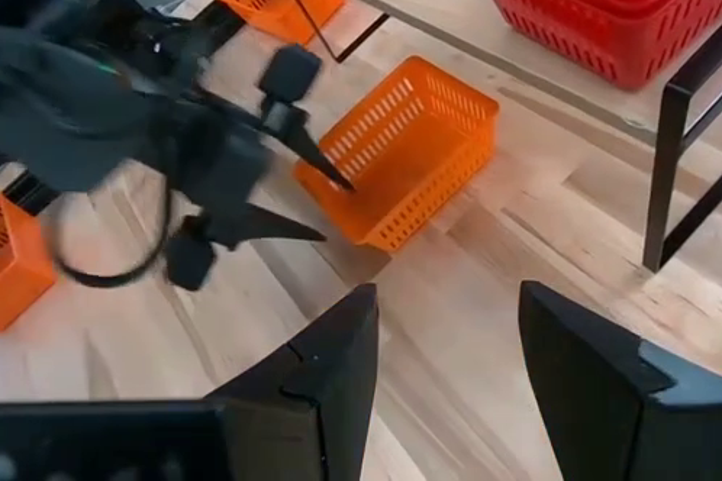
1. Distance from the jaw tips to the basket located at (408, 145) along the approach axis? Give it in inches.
14.0 in
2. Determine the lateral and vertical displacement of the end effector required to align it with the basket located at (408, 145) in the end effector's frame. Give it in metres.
left by 0.011 m; down by 0.034 m
